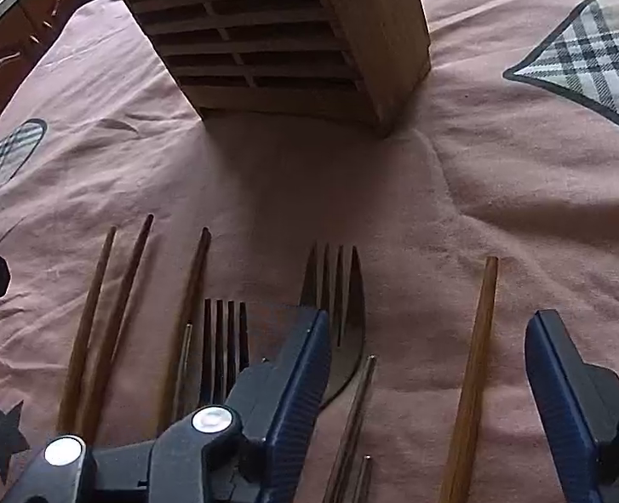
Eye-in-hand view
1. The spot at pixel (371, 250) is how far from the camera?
7.9 in.
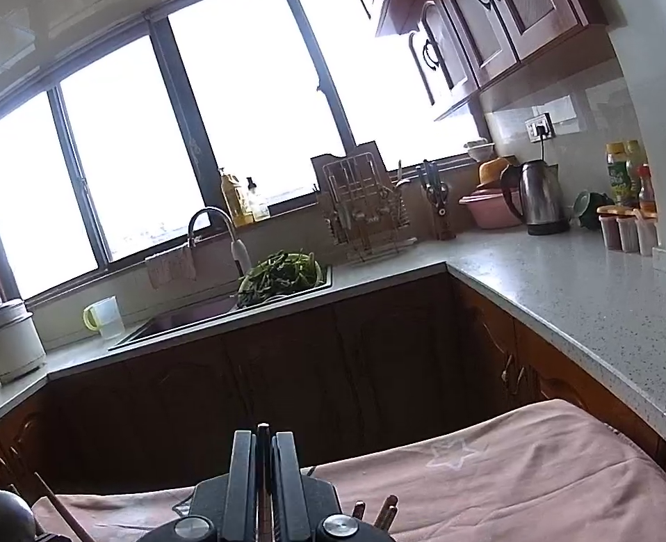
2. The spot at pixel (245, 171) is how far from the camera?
75.1 in.
